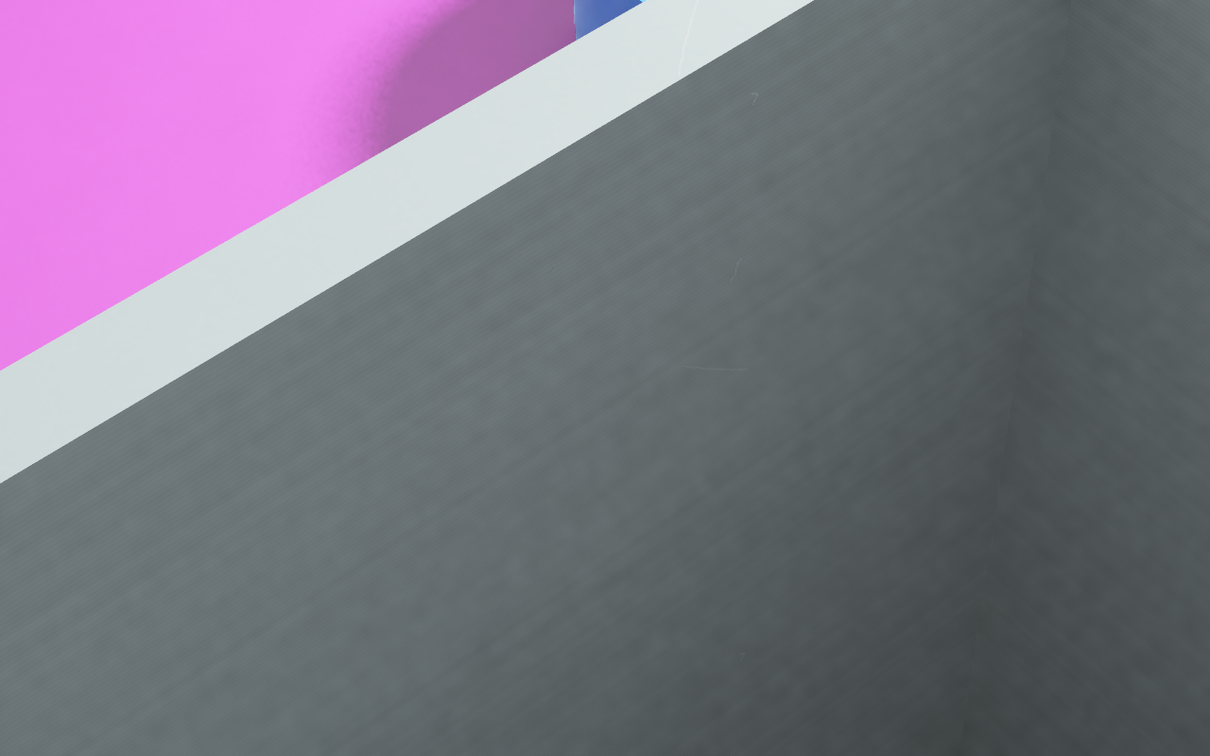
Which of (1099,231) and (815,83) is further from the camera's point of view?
(1099,231)

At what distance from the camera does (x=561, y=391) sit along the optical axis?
0.255 metres

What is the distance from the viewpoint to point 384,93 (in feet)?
1.825

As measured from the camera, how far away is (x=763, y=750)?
13.52 inches

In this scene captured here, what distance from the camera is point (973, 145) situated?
28.0 centimetres

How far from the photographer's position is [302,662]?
0.253m

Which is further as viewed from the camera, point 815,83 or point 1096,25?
point 1096,25

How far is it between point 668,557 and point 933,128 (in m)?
0.059

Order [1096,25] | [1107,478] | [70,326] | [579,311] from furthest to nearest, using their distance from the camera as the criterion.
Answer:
[70,326]
[1107,478]
[1096,25]
[579,311]

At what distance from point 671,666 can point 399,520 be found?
70 millimetres

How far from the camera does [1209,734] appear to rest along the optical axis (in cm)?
33.2

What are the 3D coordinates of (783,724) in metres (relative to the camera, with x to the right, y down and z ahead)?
(0.024, 0.047, 0.342)

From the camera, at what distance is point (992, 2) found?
26.5 centimetres

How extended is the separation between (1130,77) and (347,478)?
9.9 cm

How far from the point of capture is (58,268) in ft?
1.721

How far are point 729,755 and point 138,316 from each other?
0.143 metres

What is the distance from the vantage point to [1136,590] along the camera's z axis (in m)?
0.328

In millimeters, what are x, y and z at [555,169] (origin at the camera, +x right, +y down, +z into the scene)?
(-5, -19, 231)

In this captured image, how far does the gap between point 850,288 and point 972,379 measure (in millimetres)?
41

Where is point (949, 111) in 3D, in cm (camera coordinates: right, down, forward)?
(3.8, -2.9, 27.3)

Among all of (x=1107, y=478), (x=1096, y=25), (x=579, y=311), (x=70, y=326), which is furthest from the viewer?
(x=70, y=326)

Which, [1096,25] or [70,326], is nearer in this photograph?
[1096,25]

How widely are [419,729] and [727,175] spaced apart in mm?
73
